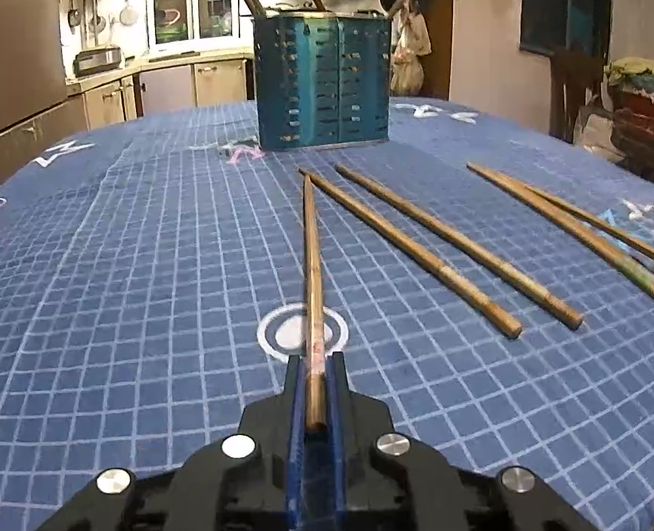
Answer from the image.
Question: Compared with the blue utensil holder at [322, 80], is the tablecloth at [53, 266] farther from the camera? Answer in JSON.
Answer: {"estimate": false}

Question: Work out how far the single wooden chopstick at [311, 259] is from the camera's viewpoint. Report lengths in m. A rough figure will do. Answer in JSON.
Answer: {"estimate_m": 0.20}

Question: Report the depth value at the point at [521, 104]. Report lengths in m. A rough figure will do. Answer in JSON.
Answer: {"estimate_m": 1.51}

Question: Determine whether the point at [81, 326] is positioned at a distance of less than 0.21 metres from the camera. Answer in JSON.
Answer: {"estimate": true}

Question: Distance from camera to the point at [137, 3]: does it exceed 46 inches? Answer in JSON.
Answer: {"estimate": true}

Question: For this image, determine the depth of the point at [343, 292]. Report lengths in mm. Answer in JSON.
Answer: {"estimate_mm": 186}

